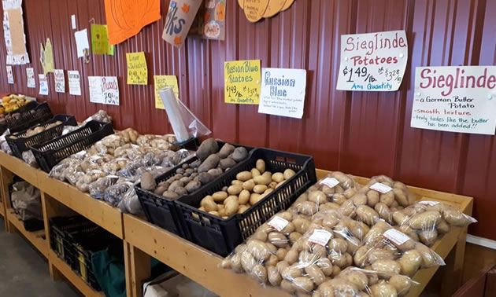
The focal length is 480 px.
The white paper sign near 372,61: how wide in m? Just the number.
Answer: 0.3
Which one is closer up, the pile of potatoes near 198,170 or the potato near 424,220?
Answer: potato
What is the true length of the potato near 424,220, not its size in pixels in m? Just the number.
Answer: 0.1
How far is the white paper sign near 372,61 from where the picture was taken in m? Just the number.
Answer: 1.7
